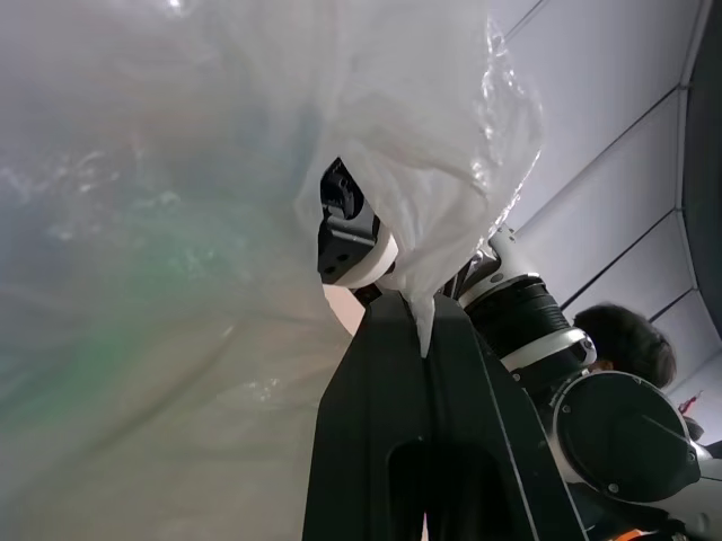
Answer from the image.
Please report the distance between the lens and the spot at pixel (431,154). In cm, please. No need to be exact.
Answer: Roughly 9 cm.
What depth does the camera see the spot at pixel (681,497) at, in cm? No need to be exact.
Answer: The camera is 22 cm from the spot at pixel (681,497).
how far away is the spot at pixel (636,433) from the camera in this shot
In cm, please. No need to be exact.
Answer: Looks like 23 cm.
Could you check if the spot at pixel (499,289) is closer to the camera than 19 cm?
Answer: no
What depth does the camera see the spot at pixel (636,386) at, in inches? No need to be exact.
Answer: It's about 9 in away.
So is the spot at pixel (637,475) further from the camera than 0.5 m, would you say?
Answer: no
